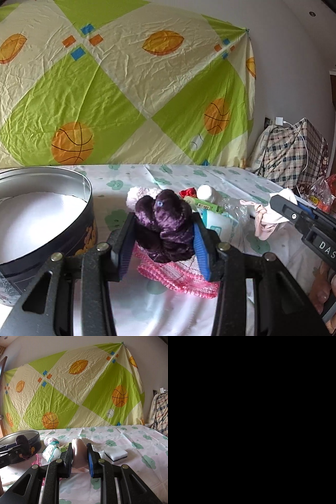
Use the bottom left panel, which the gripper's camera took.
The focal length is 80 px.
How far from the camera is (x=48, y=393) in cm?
52.8

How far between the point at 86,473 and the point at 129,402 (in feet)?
1.80

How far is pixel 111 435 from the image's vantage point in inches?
15.88

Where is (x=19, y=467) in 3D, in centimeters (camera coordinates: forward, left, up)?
(15.9, 20.9, -15.4)

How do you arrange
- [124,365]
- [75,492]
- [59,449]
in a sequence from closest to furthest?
[75,492] < [59,449] < [124,365]

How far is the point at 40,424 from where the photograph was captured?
0.58 m

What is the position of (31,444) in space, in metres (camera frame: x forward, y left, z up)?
(0.246, 0.198, -0.093)

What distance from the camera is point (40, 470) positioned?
0.06 m

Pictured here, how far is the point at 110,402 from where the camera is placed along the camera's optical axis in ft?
1.76

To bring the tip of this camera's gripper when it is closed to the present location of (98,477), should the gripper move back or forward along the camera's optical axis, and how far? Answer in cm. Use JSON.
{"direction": "back", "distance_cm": 6.7}

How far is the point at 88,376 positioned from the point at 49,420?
435mm

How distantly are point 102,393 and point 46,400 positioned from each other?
0.41 meters

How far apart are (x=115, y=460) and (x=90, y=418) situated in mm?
417

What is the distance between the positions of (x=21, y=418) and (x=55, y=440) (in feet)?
2.00

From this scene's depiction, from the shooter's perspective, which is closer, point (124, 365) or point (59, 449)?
point (59, 449)

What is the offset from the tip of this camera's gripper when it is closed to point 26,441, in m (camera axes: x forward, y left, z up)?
(0.018, 0.127, -0.003)

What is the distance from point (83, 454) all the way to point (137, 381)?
654 mm

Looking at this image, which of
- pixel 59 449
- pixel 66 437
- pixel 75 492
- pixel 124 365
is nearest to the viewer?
pixel 75 492

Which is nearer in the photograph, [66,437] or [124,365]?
[66,437]

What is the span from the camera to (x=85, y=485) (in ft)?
0.42

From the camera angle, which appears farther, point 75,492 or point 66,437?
point 66,437

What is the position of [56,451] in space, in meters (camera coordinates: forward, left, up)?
(0.174, 0.067, -0.077)

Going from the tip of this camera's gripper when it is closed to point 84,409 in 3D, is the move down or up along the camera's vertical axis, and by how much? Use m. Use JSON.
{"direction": "up", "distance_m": 0.118}

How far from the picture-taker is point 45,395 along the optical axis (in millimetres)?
531

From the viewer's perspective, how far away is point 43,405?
546mm

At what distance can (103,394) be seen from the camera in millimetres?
529

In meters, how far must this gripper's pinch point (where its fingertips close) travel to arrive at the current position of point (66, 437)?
0.31
